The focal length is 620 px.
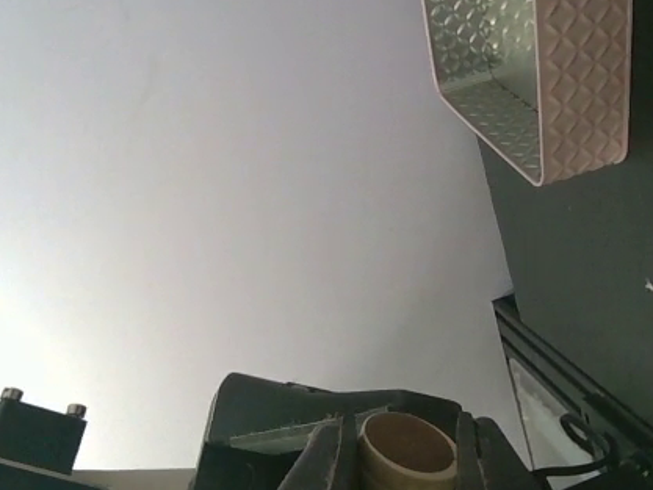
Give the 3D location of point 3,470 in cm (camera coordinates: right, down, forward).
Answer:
(-7.6, 5.4, 15.4)

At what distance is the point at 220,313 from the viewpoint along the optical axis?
2.135ft

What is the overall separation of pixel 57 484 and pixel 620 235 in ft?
1.03

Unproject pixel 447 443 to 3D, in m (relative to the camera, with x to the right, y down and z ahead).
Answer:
(0.019, 0.031, 0.093)

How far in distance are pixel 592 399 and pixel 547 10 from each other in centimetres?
31.3

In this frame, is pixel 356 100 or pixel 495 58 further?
pixel 356 100

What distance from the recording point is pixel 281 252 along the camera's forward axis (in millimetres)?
643

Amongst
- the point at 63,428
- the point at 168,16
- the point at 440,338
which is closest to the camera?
the point at 63,428

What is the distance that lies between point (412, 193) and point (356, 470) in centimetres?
57.6

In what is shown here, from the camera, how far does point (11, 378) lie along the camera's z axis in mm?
644

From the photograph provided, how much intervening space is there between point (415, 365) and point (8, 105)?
1.584ft

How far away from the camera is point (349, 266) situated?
0.65 m

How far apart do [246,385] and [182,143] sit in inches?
18.92

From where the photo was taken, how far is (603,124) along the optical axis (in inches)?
11.81

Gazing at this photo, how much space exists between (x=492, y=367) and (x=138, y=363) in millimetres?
387

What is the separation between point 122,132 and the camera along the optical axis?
605 millimetres

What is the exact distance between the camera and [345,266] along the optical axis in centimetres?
65.2

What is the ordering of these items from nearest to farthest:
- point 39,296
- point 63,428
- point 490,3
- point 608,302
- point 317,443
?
1. point 317,443
2. point 63,428
3. point 608,302
4. point 490,3
5. point 39,296

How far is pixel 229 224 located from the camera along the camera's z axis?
63.2cm

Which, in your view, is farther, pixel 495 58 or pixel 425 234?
pixel 425 234

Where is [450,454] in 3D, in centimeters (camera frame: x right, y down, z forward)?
(1.9, 3.2, 9.1)

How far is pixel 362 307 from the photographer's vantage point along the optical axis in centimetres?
66.3

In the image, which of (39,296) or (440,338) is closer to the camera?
(39,296)
